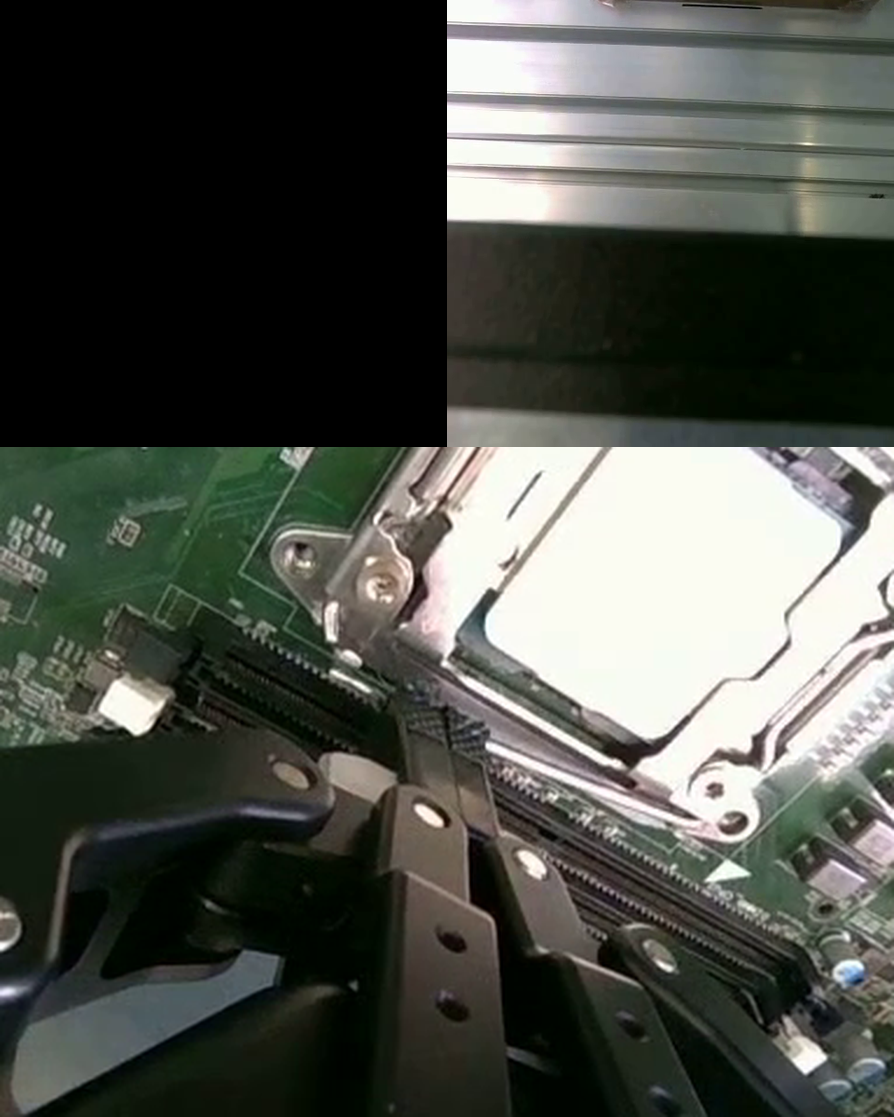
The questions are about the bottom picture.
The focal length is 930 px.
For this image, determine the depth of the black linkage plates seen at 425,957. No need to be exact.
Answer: 9 cm from the camera.
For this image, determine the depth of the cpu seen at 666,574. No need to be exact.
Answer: 14 cm from the camera.
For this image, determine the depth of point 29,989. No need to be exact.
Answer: 7 cm from the camera.
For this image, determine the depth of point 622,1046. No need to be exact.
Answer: 9 cm from the camera.
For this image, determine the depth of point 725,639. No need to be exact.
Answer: 15 cm from the camera.
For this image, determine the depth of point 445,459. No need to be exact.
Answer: 13 cm from the camera.
